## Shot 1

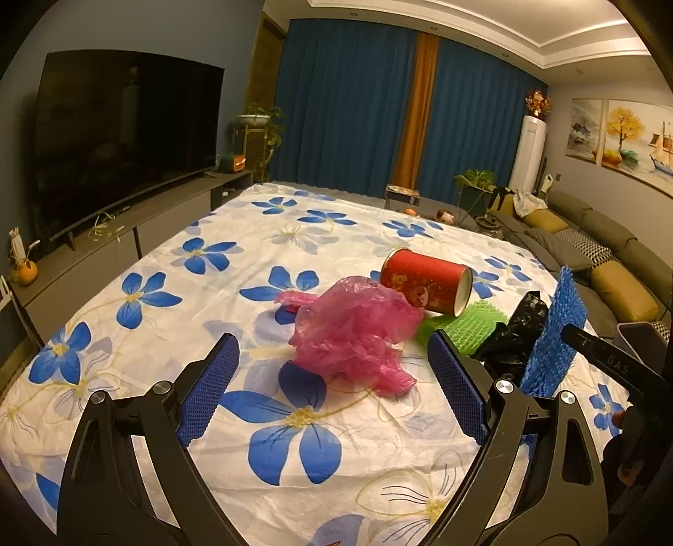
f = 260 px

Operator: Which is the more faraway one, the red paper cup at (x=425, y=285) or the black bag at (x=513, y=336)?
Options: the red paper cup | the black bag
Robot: the red paper cup
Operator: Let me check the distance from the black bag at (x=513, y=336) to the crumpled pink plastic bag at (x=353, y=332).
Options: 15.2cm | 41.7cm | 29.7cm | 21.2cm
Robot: 15.2cm
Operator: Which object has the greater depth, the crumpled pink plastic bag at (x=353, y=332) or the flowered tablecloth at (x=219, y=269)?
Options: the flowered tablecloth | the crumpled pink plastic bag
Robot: the flowered tablecloth
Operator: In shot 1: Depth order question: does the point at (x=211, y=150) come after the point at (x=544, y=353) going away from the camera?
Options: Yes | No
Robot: Yes
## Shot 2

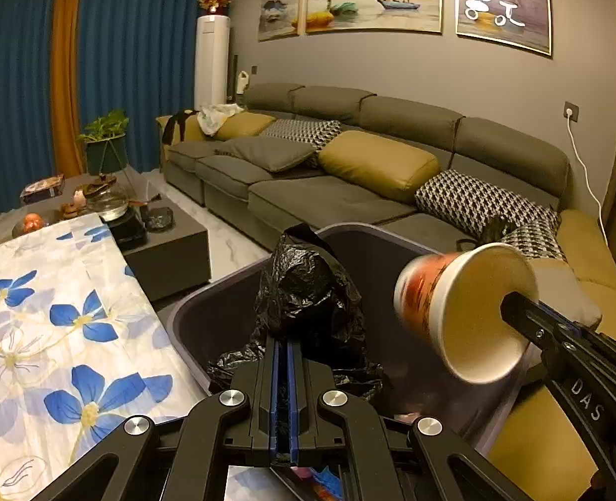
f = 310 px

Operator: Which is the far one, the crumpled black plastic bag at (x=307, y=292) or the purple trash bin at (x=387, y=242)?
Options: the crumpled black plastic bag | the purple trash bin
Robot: the purple trash bin
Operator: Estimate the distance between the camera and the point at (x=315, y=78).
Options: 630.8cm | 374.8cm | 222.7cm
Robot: 222.7cm
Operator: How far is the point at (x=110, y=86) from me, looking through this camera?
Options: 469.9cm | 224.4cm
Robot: 224.4cm
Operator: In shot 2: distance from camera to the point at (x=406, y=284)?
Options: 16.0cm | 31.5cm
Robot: 16.0cm
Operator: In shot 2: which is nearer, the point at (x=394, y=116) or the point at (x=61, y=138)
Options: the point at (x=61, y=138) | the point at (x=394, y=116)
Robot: the point at (x=394, y=116)
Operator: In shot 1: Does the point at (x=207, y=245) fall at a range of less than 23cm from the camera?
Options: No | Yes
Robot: No
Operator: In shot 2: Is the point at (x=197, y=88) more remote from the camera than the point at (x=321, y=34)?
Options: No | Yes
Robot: Yes
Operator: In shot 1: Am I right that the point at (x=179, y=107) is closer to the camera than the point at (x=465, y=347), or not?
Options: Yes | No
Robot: No
